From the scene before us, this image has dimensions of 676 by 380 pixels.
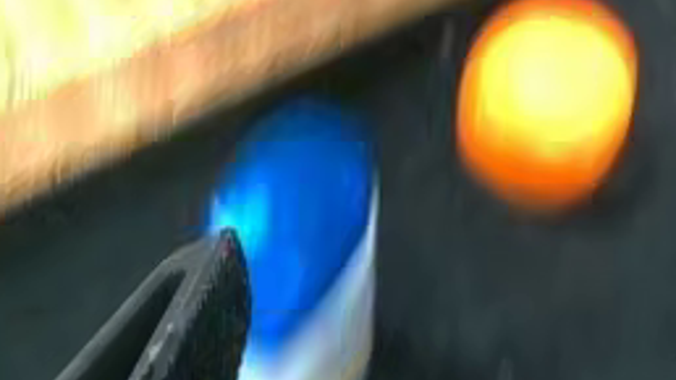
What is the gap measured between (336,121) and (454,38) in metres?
0.07

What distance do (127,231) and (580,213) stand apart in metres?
0.20

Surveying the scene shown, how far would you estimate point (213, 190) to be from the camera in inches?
15.02

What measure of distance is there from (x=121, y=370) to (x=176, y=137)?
0.984 feet

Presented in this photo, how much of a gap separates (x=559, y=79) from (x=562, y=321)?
104 mm

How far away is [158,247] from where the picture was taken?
0.37 meters

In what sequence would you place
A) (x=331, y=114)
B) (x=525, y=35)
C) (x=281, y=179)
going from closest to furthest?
1. (x=281, y=179)
2. (x=525, y=35)
3. (x=331, y=114)

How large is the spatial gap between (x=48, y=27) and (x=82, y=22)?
0.01 meters

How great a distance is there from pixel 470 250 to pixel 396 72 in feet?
0.30

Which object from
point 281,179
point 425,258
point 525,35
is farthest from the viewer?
point 425,258

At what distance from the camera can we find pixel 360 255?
0.698 ft

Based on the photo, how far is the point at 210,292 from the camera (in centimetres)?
11.2

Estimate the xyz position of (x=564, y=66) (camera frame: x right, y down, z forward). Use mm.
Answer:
(88, -48, 325)

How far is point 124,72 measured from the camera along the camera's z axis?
0.35 m

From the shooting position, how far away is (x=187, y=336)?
10.3cm

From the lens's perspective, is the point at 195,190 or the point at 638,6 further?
the point at 638,6

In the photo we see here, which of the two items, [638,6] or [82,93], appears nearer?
[82,93]

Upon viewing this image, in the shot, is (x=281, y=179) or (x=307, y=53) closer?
(x=281, y=179)

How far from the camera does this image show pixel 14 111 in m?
0.33

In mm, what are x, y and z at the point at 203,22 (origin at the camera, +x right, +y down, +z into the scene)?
(-48, -62, 337)

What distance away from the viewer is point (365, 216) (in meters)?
0.21

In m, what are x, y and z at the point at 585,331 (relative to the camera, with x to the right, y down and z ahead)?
(0.107, 0.061, 0.350)

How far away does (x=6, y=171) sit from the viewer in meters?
0.36
